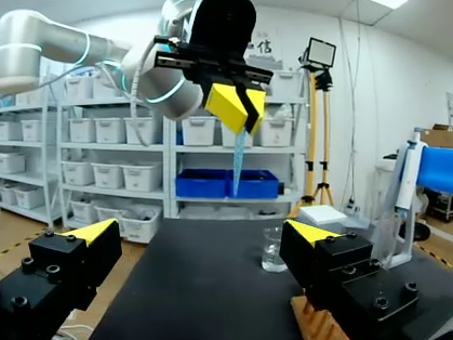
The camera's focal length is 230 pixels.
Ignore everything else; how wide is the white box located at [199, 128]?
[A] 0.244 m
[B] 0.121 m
[A] 0.244 m
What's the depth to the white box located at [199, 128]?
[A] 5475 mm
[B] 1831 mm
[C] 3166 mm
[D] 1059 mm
[B] 1831 mm
